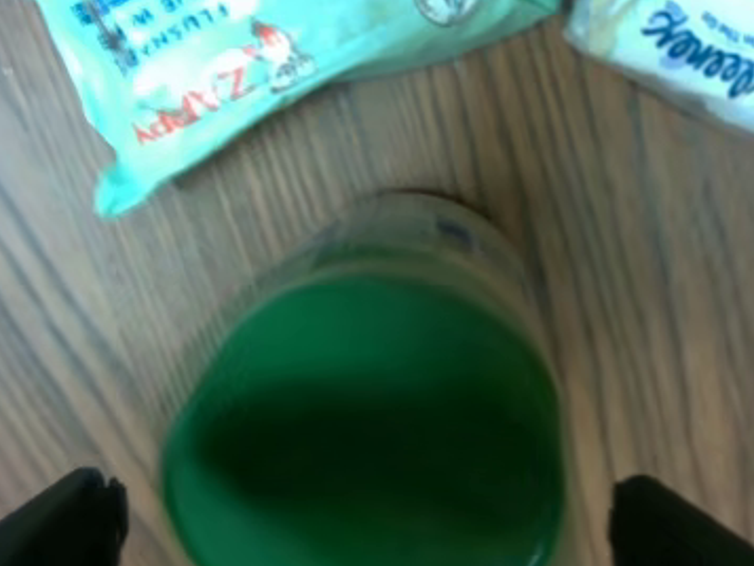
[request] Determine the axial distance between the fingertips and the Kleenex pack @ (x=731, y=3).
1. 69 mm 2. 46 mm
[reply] 1.
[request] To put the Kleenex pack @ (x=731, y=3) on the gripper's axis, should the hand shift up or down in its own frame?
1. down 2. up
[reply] 2.
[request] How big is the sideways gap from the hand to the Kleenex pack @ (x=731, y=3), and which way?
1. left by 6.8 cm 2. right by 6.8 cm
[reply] 2.
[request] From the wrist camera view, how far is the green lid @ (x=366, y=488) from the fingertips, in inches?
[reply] 0.2 in
